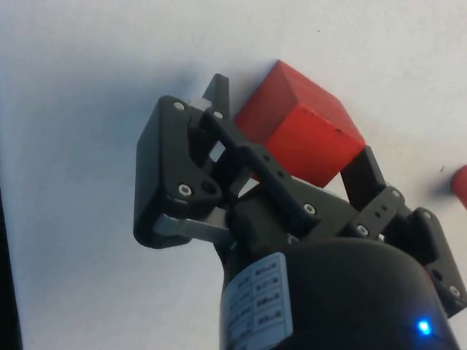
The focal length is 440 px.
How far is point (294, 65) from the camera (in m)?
0.256
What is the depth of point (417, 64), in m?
0.264
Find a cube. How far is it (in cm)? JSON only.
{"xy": [298, 133], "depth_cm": 22.4}
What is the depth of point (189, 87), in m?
0.258
